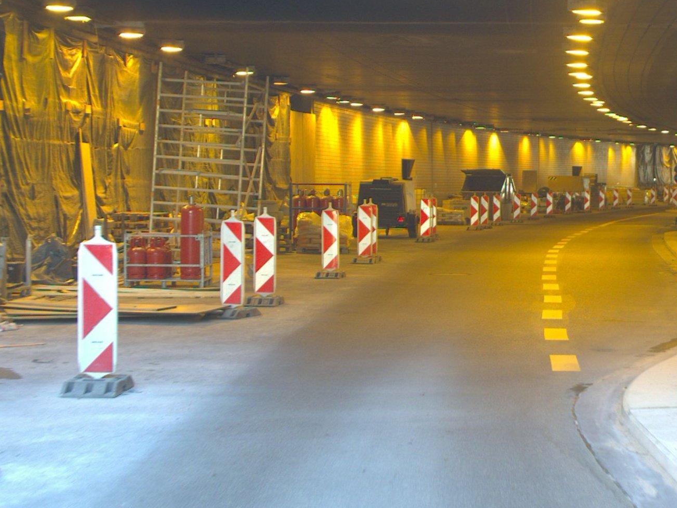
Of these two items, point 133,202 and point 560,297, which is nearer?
point 560,297

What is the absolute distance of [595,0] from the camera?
88.0ft

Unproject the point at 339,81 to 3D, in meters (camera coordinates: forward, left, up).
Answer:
(51.67, -0.04, 4.95)

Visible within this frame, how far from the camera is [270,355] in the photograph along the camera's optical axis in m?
17.2

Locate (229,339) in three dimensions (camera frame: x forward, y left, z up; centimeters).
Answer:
(1905, 116, -90)

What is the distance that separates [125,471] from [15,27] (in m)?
17.8

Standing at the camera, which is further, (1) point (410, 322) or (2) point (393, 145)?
(2) point (393, 145)

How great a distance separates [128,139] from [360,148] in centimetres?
2880

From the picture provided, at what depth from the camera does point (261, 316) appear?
72.0 feet

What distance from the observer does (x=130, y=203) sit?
34.2 metres

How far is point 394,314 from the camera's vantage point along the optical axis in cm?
2242

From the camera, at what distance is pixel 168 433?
12.0 m

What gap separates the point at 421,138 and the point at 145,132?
3977 cm

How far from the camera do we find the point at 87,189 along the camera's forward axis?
1238 inches

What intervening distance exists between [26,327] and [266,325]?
2741mm

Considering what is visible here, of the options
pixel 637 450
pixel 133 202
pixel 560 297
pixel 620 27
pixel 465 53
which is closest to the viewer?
pixel 637 450

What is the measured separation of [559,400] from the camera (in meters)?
13.9

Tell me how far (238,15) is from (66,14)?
10.0ft

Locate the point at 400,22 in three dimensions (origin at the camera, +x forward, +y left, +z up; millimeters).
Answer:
(31635, -1103, 4067)

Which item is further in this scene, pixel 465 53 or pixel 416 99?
pixel 416 99

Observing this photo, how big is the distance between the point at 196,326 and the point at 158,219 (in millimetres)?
12939

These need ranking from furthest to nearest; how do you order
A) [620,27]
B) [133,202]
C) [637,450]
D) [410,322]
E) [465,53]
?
[465,53]
[133,202]
[620,27]
[410,322]
[637,450]

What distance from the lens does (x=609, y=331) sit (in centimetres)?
2017
